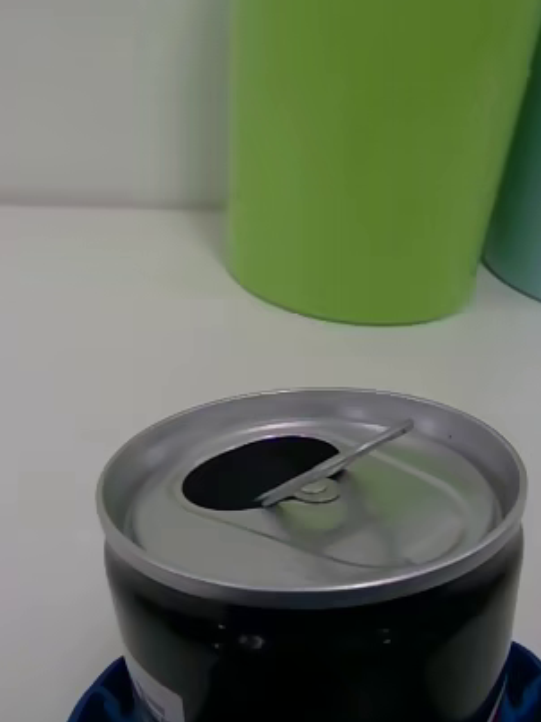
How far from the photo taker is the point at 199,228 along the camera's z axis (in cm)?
48.3

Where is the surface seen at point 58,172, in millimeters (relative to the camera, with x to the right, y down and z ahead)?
(-138, -122, 485)

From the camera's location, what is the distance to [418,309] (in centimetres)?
37.8

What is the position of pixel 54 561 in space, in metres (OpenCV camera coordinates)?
(-0.067, 0.062, 0.220)

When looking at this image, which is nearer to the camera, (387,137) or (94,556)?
(94,556)

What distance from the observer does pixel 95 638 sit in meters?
0.195

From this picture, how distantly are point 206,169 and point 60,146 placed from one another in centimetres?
9.4

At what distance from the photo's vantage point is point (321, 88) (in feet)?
1.060

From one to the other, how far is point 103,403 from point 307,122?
0.158 meters

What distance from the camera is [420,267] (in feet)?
1.197

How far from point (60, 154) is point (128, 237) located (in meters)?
0.075

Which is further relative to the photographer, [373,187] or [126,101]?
[126,101]

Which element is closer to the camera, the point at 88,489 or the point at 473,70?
the point at 88,489

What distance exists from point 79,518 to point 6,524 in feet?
0.075

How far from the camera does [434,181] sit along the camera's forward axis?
1.117 ft

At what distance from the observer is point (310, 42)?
0.316 meters

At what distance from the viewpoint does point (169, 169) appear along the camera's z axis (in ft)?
1.615

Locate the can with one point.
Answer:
[312,629]
